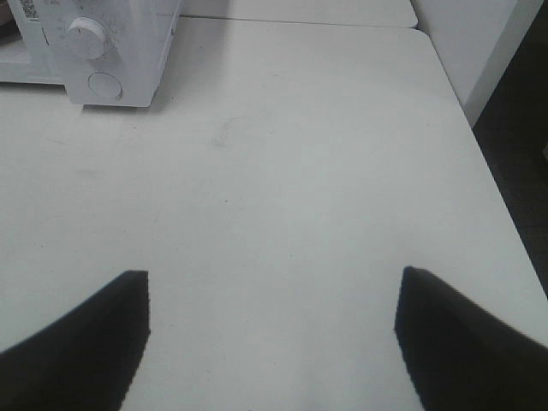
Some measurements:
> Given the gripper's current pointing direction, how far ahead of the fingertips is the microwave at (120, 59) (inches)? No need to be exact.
Approx. 15 inches.
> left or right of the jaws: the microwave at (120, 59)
Hmm, left.
